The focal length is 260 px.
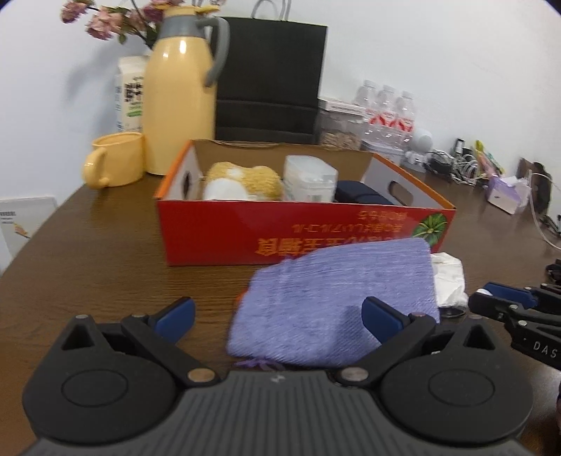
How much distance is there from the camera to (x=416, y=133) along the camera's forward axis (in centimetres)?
66.6

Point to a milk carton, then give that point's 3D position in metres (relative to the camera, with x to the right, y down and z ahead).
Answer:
(132, 95), at (-0.295, -0.279, 0.412)

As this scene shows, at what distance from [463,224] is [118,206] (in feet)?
1.965

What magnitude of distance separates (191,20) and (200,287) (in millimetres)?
428

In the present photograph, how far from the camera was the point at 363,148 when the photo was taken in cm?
62.0

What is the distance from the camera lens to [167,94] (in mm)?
360

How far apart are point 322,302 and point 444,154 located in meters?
0.772

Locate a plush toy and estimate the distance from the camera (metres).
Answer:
[242, 182], 0.310 metres

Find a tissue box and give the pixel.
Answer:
(508, 195)

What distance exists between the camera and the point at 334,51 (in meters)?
0.567

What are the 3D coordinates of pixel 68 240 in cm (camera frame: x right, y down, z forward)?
(-26.4, 0.7, 25.1)

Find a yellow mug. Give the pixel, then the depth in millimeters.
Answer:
(116, 163), 365 millimeters

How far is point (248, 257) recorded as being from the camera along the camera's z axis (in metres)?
0.248

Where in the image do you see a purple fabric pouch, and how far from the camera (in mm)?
(337, 302), 170 mm

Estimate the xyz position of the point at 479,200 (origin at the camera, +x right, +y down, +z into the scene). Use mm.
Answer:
(568, -96, 577)

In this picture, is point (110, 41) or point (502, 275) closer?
point (502, 275)

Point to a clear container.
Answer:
(309, 179)

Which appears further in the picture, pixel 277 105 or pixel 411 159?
pixel 411 159

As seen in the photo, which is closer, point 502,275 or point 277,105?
point 502,275

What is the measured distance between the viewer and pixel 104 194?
1.185ft

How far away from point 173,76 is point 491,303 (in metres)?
0.507

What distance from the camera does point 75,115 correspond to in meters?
0.538

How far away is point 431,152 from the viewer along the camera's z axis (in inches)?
27.73
